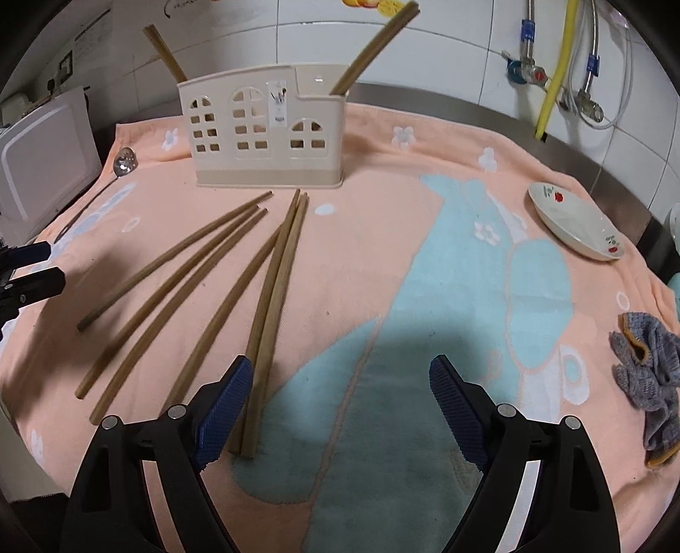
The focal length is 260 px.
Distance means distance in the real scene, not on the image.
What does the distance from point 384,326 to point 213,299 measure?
0.118 metres

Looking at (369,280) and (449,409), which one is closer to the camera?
(449,409)

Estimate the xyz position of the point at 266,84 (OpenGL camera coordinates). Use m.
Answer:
(-0.069, 0.196, -0.186)

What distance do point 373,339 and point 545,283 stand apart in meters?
0.187

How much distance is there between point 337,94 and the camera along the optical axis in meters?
0.201

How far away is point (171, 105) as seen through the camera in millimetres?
316

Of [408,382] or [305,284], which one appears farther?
[305,284]

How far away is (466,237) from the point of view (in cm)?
23.4

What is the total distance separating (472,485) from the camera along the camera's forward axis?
9.5 centimetres

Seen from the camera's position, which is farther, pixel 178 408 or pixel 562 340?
pixel 562 340

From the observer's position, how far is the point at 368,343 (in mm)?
154

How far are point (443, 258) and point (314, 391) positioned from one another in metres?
0.151

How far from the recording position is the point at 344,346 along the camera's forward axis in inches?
5.99

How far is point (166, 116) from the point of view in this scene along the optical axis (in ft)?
1.081

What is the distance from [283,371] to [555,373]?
190 mm

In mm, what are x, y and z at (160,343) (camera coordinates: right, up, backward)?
(-119, -36, -142)

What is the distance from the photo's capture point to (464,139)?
1.057 feet
